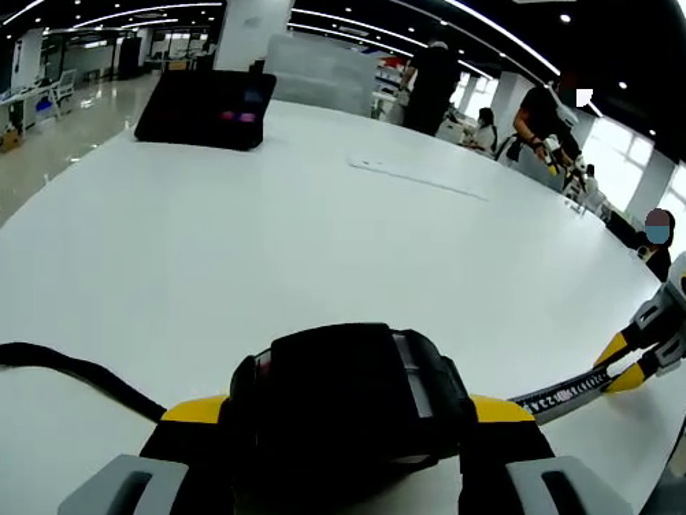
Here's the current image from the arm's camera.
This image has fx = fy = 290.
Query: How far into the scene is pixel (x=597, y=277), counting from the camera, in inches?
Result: 16.9 inches
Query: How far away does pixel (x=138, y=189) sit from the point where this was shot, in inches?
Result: 10.3 inches
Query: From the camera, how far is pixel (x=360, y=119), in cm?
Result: 89.9 centimetres
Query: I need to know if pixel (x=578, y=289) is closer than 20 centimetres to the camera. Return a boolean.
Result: false
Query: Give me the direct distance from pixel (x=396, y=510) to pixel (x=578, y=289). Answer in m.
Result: 0.435 metres
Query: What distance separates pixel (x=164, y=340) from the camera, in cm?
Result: 14.5 centimetres
